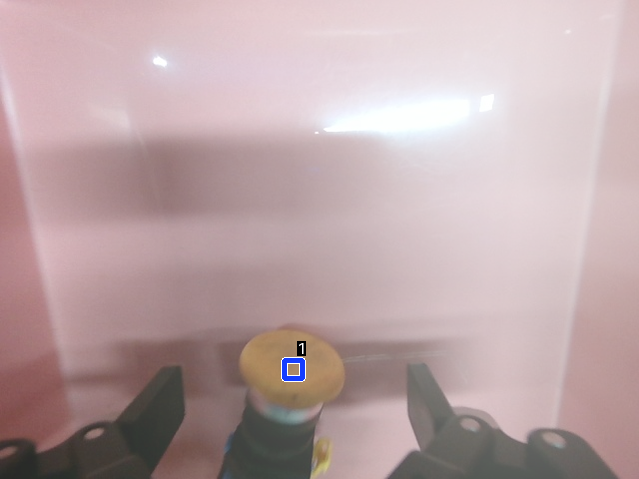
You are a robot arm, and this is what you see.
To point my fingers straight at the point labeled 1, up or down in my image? It's up.
